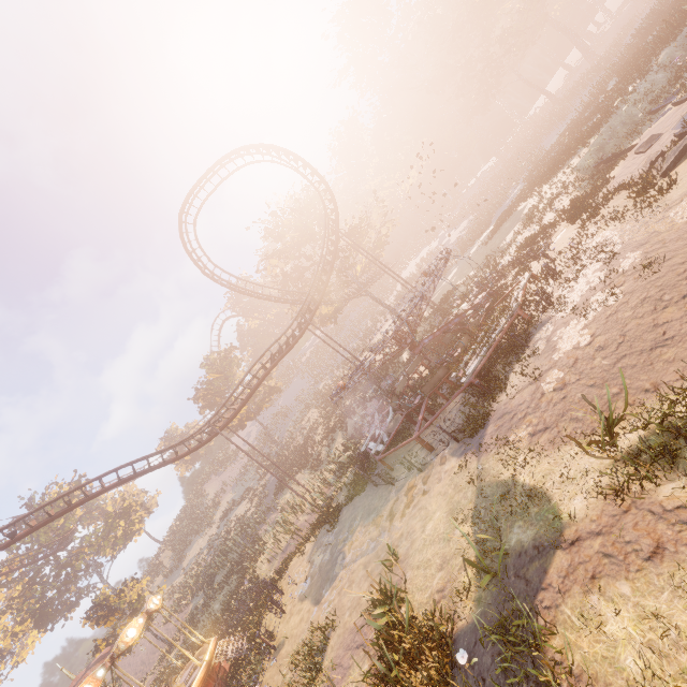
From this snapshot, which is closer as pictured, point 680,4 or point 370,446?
point 370,446

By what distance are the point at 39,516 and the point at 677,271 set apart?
56.8 m

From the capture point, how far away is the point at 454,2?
55.8m

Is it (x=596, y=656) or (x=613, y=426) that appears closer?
(x=596, y=656)

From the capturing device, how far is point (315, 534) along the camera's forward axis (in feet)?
64.5

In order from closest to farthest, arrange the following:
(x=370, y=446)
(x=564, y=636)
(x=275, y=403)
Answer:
1. (x=564, y=636)
2. (x=370, y=446)
3. (x=275, y=403)

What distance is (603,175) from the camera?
698 inches

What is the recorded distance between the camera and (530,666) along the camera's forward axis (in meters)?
4.89

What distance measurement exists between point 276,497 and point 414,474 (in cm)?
2547

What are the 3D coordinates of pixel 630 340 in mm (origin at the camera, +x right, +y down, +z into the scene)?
(6381, -60, 7633)

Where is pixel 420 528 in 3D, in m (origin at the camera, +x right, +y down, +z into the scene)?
(2.23, 5.38, 9.98)

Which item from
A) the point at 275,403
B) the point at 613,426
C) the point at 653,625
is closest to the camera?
the point at 653,625

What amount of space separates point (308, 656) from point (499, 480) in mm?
8397

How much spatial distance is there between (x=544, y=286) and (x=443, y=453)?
789 cm

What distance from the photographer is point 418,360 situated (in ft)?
71.0

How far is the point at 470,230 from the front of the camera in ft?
149

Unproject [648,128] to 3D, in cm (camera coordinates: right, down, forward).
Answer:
(1498, -1055, 1684)

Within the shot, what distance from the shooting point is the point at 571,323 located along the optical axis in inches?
394

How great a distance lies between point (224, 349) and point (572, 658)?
44.1 metres

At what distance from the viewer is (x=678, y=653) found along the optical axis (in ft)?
12.0

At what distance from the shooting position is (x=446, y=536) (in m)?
8.65

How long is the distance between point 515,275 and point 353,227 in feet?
70.6

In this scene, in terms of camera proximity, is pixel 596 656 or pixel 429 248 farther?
pixel 429 248
